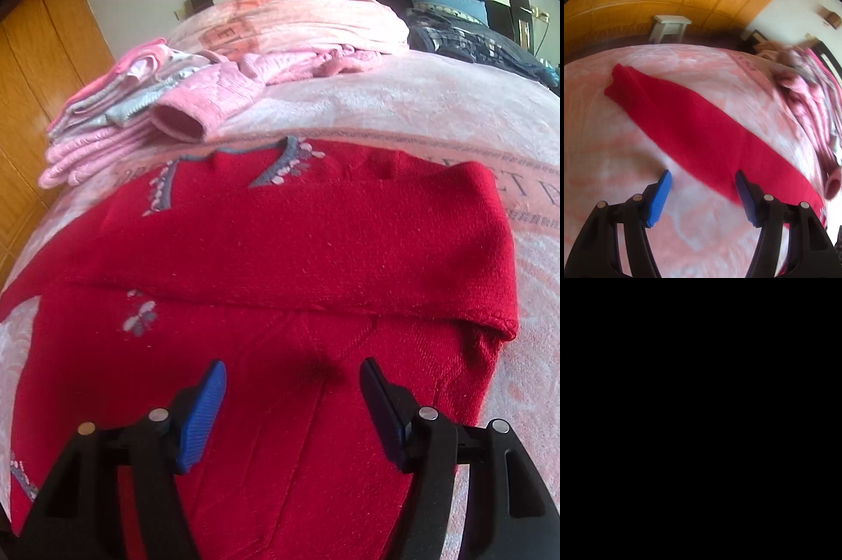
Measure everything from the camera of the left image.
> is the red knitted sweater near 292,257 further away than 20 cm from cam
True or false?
False.
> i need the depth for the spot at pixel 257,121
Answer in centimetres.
It's 33.5 cm away.
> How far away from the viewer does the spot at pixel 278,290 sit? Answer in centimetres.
Looks like 15.7 cm.
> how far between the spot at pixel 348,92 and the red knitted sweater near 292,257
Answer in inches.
Straight line: 14.4 in.
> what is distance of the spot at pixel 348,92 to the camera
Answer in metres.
0.348 m from the camera.
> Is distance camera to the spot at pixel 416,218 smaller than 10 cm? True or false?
False.
